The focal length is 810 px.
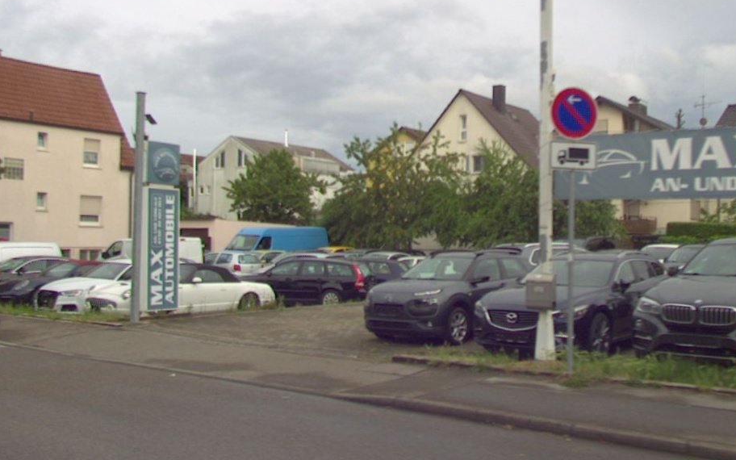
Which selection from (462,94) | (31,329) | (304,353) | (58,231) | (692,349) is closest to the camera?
(692,349)

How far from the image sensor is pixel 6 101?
39.9m

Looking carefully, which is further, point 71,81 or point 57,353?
point 71,81

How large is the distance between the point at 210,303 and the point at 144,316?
93.9 inches

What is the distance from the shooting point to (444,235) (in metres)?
35.7

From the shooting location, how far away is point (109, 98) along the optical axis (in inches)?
1782

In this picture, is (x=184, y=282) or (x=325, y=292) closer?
(x=184, y=282)

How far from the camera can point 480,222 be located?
1319 inches

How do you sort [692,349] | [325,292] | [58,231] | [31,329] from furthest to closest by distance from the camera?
1. [58,231]
2. [325,292]
3. [31,329]
4. [692,349]

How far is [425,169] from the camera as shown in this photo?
43.9m

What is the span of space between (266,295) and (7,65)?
92.4ft

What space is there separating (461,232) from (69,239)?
19.5 m

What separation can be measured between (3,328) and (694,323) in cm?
1232

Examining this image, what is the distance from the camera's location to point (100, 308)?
17.4 m

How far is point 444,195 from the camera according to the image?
119ft

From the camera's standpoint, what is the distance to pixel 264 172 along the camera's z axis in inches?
2174

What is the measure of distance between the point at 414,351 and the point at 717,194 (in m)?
5.23

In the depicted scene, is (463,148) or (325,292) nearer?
(325,292)

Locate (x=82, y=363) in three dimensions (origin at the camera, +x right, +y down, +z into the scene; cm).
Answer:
(-411, 188, 1186)

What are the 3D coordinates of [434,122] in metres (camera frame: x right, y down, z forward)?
(3.65, -5.64, 43.22)

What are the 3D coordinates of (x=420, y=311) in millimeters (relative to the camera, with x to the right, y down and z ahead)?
(836, 1242, 12625)

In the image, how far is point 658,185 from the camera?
30.7 ft

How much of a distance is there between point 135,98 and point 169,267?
11.4 ft
